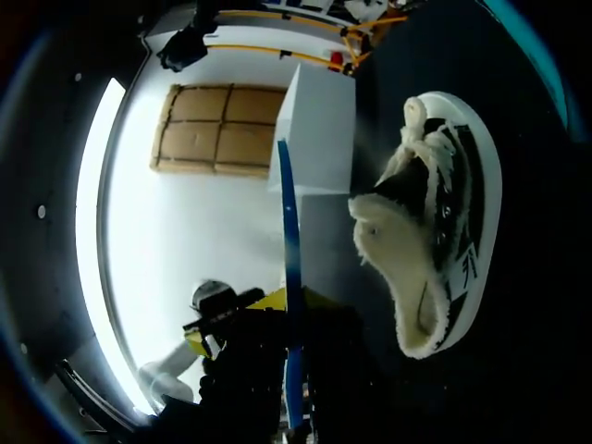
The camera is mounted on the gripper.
The camera's distance to the surface at (239, 194) comes out to 1.53 meters.
Measured in 3D, the distance from the surface at (452, 157) to the surface at (366, 183) is 0.23 meters.
From the viewpoint of this photo, the surface at (185, 95) is 1.25 meters away.
The camera sees the surface at (452, 157) at a depth of 0.10 meters.
In this image, the depth of the surface at (224, 168) is roughly 1.37 meters.
From the lens, the surface at (178, 186) is about 1.43 meters away.
The depth of the surface at (366, 183) is 0.33 meters.
In camera coordinates, the surface at (238, 111) has a depth of 1.35 meters.
